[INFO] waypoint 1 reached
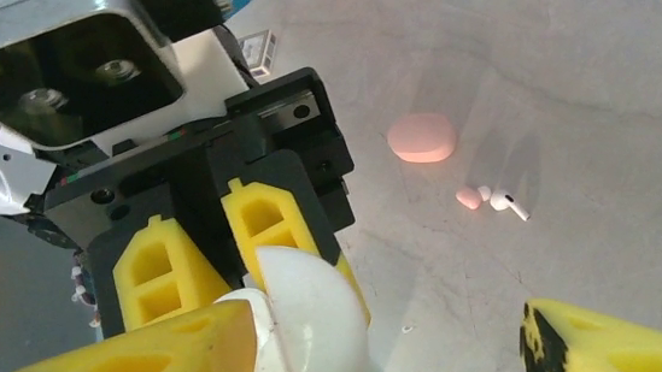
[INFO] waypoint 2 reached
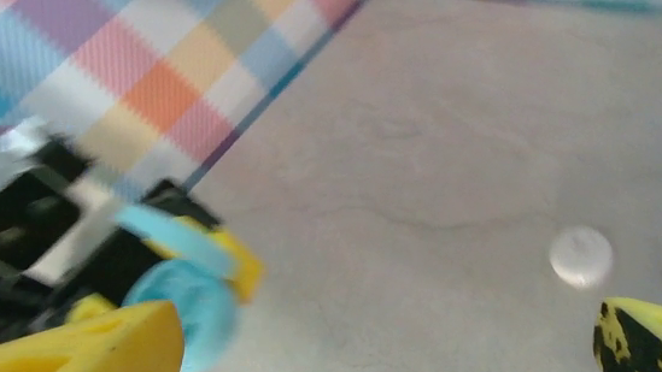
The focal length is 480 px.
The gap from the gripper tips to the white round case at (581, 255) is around 0.34 meters.
